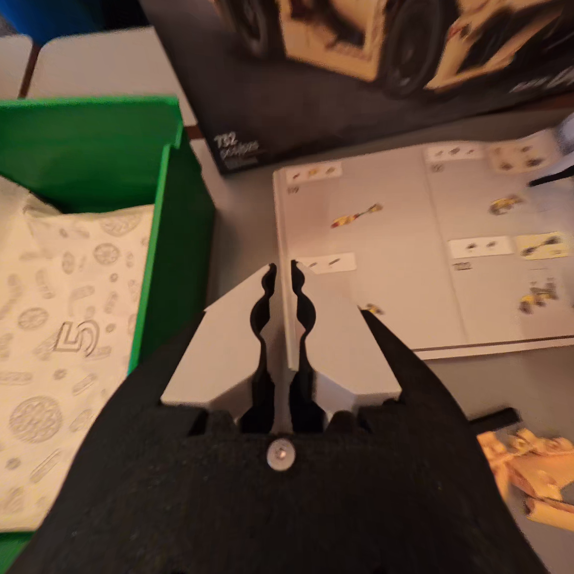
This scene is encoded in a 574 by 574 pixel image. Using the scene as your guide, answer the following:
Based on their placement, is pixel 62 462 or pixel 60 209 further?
pixel 60 209

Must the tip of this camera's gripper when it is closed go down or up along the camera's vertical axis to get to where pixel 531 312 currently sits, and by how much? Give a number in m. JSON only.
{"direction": "down", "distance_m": 0.035}

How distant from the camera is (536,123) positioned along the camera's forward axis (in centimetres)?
23.5

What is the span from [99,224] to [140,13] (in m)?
2.089

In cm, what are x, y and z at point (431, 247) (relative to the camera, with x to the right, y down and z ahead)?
(12.8, -3.5, 21.3)

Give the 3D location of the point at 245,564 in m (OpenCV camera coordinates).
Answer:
(-0.006, 0.043, 0.037)

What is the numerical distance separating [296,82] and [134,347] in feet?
0.670

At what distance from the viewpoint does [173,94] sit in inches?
11.02

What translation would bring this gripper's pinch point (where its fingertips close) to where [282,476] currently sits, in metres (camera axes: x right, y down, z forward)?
(-0.001, 0.051, -0.106)

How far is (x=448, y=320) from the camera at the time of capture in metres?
0.197

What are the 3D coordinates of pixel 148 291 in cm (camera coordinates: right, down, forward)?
(-6.8, 0.2, 11.8)

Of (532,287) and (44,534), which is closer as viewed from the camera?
(44,534)

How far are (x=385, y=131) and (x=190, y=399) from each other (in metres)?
0.277

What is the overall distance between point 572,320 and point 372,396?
9.35 inches

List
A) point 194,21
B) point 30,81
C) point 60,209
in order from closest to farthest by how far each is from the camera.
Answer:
1. point 194,21
2. point 60,209
3. point 30,81

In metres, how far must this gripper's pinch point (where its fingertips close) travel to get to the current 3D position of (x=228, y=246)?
0.099

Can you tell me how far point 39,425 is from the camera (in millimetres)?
175

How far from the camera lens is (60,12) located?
45.59 inches

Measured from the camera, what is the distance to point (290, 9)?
139 millimetres

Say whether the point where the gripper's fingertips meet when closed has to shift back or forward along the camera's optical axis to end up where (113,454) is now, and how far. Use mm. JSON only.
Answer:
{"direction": "back", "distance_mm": 100}

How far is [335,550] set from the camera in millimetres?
38

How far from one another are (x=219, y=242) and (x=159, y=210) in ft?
0.349

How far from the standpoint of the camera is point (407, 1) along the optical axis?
0.146m

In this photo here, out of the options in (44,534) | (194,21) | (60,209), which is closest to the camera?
(44,534)

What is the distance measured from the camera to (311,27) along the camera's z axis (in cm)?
14.8

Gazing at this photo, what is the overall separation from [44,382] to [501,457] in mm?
336
